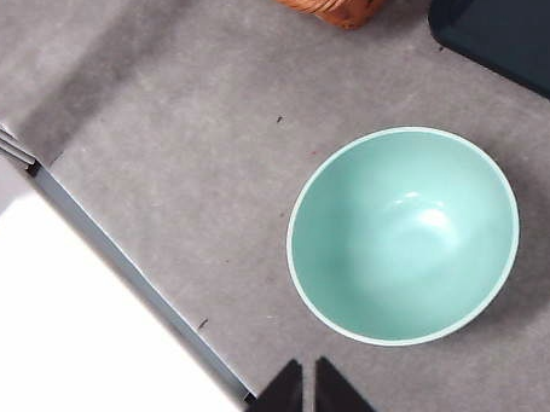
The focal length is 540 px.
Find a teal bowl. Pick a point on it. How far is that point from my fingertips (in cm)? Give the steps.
Where the fingertips would meet: at (310, 376), depth ≈ 12.3 cm
Teal bowl: at (405, 222), depth ≈ 33.4 cm
Forward = object depth - fingertip depth = 33.4 - 12.3 = 21.1 cm
Right of the fingertips ≈ 6.0 cm
Down from the fingertips ≈ -4.4 cm
Total distance = √(forward² + right² + down²) = √(21.1² + 6.0² + (-4.4)²) = 22.4 cm
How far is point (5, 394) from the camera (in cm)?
41.1
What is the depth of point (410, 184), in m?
0.326
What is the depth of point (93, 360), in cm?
39.1
